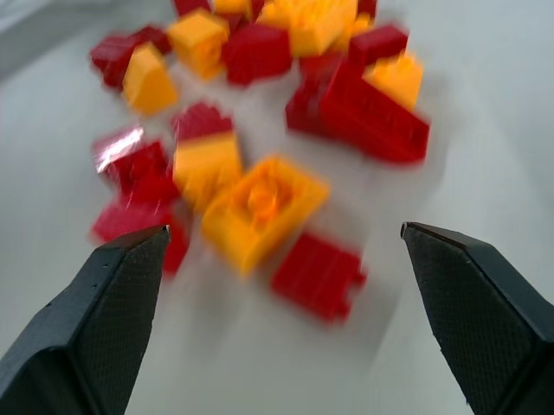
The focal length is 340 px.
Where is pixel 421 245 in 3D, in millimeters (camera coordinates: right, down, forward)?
(41, 11, 94)

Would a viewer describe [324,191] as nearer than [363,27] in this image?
Yes

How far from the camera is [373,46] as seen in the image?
0.638ft

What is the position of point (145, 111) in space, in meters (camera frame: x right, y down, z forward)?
(-0.086, -0.065, 0.230)

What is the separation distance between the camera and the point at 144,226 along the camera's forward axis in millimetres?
146

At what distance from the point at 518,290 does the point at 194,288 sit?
0.125m

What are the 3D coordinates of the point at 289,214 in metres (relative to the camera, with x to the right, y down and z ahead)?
(0.007, 0.003, 0.146)

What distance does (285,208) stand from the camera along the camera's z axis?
145 mm

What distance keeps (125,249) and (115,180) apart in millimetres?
108

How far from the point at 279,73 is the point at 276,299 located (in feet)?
0.513

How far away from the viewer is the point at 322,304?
0.124 m

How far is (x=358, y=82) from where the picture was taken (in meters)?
0.169

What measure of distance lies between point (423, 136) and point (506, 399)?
13.6 centimetres

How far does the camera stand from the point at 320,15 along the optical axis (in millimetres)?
209

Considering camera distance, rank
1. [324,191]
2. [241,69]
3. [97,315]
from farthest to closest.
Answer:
[241,69] → [324,191] → [97,315]

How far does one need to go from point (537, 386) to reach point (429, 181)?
0.126m

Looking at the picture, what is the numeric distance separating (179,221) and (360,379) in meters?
0.113

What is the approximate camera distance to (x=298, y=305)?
0.135 meters

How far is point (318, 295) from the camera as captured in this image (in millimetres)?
127

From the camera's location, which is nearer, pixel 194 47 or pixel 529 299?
pixel 529 299

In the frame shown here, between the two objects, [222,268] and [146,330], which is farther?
[222,268]

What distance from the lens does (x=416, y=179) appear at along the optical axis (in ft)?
0.565

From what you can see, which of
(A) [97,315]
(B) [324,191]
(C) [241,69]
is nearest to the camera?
(A) [97,315]
